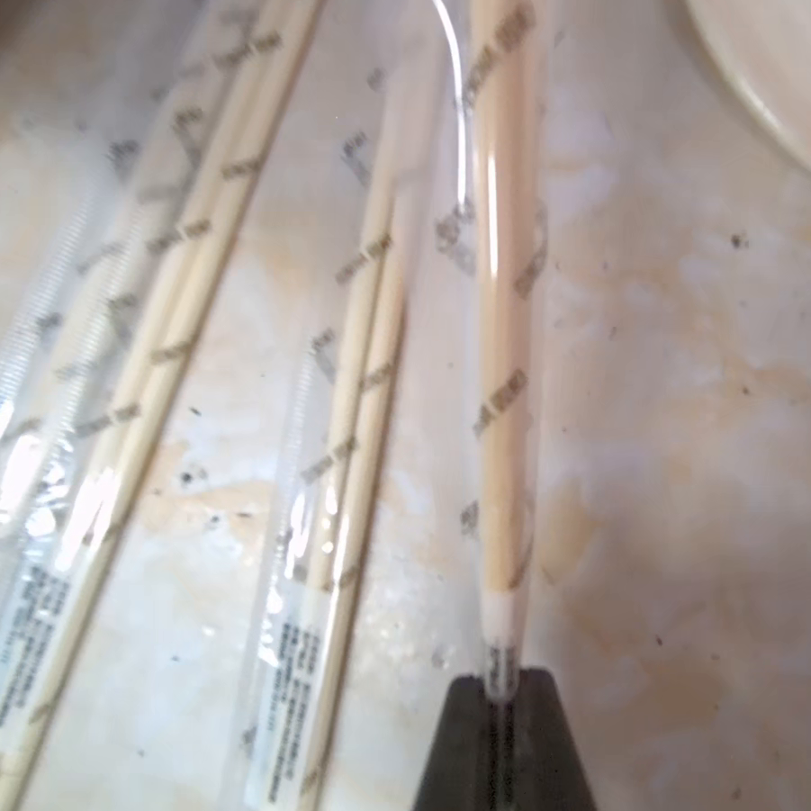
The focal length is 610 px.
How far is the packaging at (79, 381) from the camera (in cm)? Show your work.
True size: about 3.9 cm
Edge pixels: (2, 352), (165, 415)
Size in the image = sqrt((165 - 2)^2 + (415 - 352)^2) = 175 px
Distance = focal length * true size / size in the image = 610 * 3.9 / 175 = 13.6 cm
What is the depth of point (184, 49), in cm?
13.0
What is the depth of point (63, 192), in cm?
13.1
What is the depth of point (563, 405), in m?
0.124
